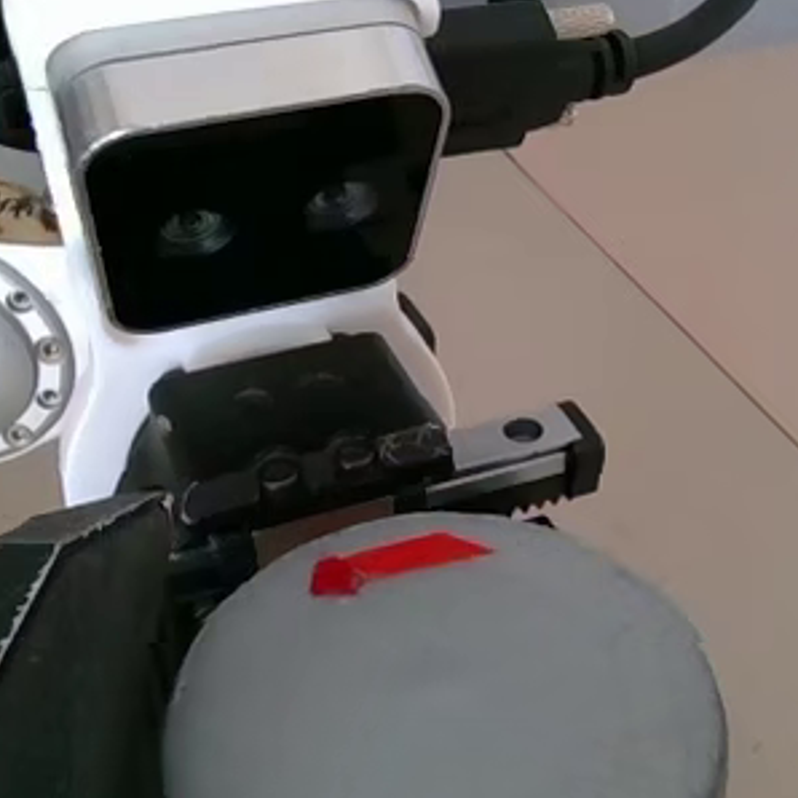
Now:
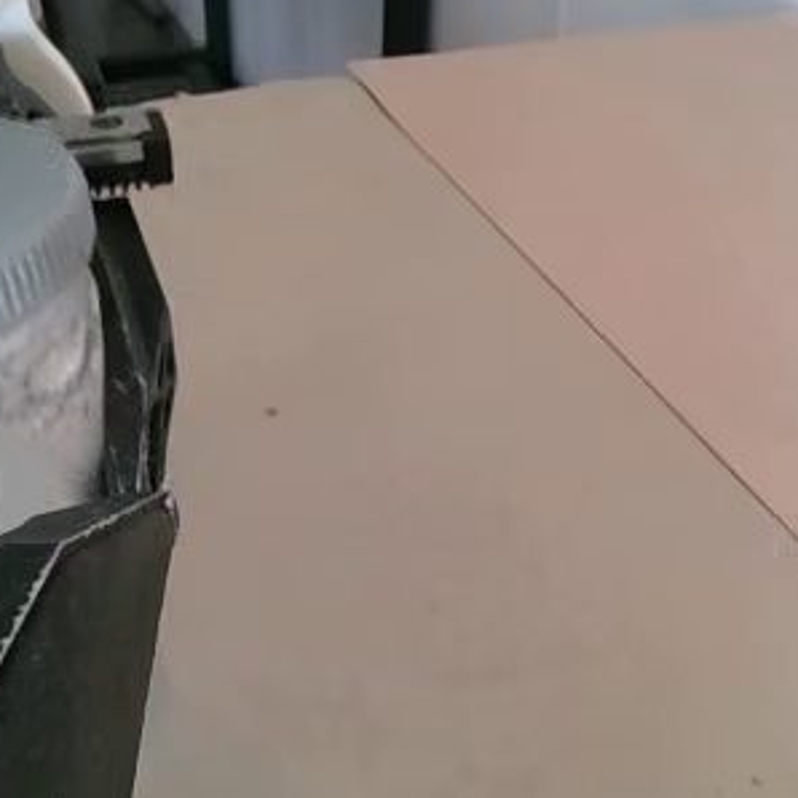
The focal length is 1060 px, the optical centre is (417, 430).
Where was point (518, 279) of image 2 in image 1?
[723, 377]
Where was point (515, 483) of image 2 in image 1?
[767, 637]
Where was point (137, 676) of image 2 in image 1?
on the gripper
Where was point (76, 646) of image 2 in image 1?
on the gripper
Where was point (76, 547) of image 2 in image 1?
on the gripper
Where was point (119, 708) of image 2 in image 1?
on the gripper
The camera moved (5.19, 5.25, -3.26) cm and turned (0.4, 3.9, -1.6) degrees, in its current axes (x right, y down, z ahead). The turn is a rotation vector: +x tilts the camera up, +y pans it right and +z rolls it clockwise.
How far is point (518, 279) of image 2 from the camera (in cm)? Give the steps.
Match in image 1: (723, 377)
Lens distortion: small
Corrected for the turn = (723, 377) rotated by (-0.4, -3.9, 1.6) degrees = (647, 393)
Shift in x = 647 - 518 = 129 px
Pixels from centre = 647 - 417 = 230 px
Depth = (focal length * move right - pixels from centre * move ahead) / shift = (1060 * 5.19 - 230 * (-3.26)) / 129 = (5501.4 - (-749.8)) / 129 = 6251.2 / 129 = 48.5 cm
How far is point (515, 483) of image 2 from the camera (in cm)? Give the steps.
Match in image 1: (767, 637)
Lens distortion: small
Corrected for the turn = (767, 637) rotated by (-0.4, -3.9, 1.6) degrees = (683, 649)
Shift in x = 683 - 515 = 168 px
Pixels from centre = 683 - 417 = 266 px
Depth = (focal length * move right - pixels from centre * move ahead) / shift = (1060 * 5.19 - 266 * (-3.26)) / 168 = (5501.4 - (-867.16)) / 168 = 6368.56 / 168 = 37.9 cm
